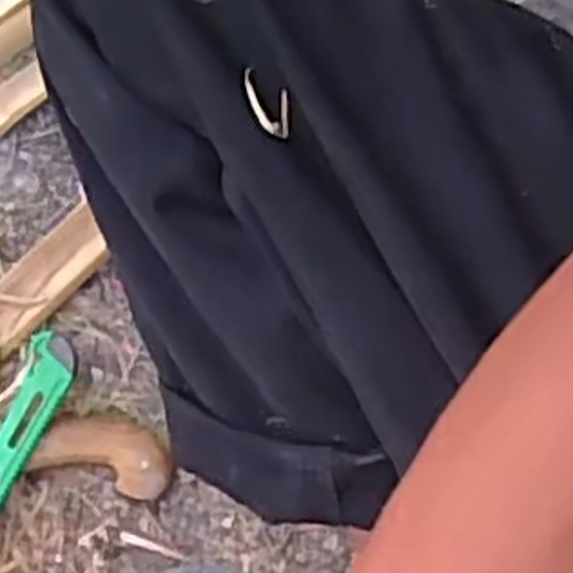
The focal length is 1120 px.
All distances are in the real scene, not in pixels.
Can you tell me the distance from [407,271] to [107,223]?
16.3 cm

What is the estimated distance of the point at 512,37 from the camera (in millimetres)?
427

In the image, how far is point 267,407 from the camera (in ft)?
1.61

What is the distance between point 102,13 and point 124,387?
0.32 meters

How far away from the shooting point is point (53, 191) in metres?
0.74

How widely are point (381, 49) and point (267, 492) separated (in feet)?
0.64

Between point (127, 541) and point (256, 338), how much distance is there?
0.823 ft

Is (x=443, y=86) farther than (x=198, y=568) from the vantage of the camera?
No

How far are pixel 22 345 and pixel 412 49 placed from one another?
1.238 ft

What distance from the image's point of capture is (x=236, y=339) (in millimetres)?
472

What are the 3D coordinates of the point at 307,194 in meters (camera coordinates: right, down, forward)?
(0.007, -0.032, 0.395)

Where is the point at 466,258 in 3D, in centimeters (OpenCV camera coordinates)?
(6.1, -1.0, 39.4)

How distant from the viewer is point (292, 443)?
48.0 centimetres

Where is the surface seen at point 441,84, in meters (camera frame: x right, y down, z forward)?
(0.056, -0.073, 0.406)

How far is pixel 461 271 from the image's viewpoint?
39.2cm

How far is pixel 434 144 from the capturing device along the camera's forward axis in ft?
1.32

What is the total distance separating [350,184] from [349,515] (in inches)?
5.99

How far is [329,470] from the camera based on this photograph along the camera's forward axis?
469mm

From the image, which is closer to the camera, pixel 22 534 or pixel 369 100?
pixel 369 100

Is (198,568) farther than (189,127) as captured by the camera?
Yes

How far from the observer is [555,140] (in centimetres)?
40.6
